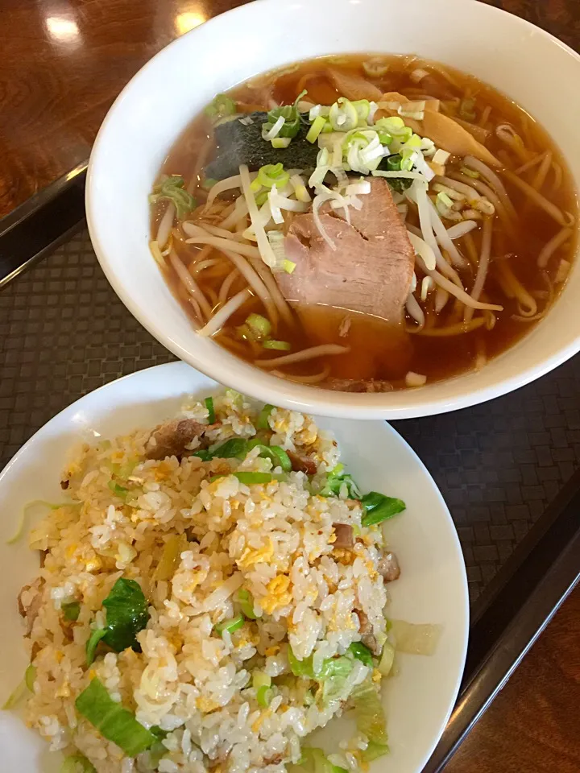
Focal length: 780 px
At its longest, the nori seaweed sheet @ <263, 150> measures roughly 8.7 cm.
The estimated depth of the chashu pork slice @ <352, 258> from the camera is 31.7 cm.
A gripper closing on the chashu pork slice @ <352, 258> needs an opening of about 5.6 cm.
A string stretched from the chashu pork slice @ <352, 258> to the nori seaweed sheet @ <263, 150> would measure 6.5 cm.
